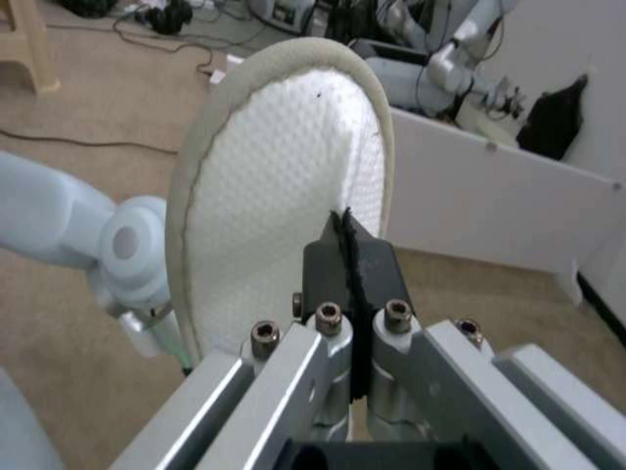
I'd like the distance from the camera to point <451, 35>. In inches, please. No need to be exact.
Its depth is about 53in.
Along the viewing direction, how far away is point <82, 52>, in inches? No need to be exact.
58in.
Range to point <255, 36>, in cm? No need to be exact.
Point <255, 36> sits about 229cm away.
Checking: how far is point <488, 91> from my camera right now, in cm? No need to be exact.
Roughly 140cm from the viewpoint.
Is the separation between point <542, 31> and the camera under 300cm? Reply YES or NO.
YES
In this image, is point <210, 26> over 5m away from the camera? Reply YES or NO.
NO
